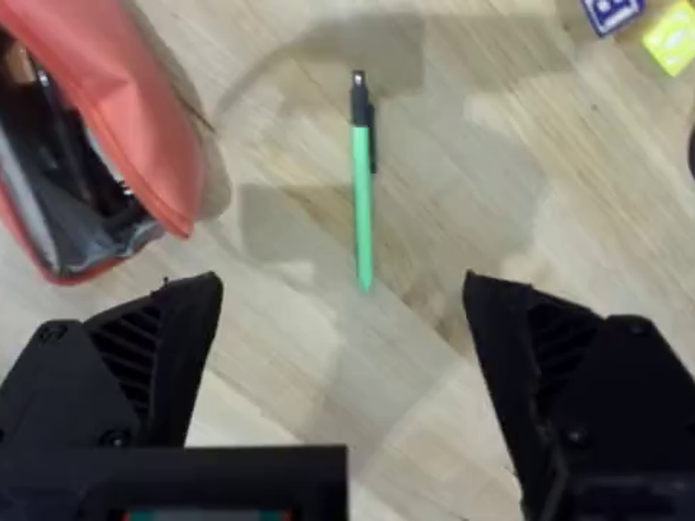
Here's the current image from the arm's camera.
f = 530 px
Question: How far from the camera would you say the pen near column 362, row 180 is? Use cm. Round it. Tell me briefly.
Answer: From the viewpoint of this photo, the pen near column 362, row 180 is 34 cm away.

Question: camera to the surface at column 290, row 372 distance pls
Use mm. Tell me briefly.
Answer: The surface at column 290, row 372 is at a depth of 393 mm.

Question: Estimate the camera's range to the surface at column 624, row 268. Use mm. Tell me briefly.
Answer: The surface at column 624, row 268 sits 378 mm from the camera.

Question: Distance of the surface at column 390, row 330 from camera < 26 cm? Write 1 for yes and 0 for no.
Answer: 0

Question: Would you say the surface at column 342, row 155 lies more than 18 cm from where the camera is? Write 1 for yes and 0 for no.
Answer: 1

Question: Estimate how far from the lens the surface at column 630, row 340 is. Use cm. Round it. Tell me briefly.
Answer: The depth of the surface at column 630, row 340 is 13 cm.

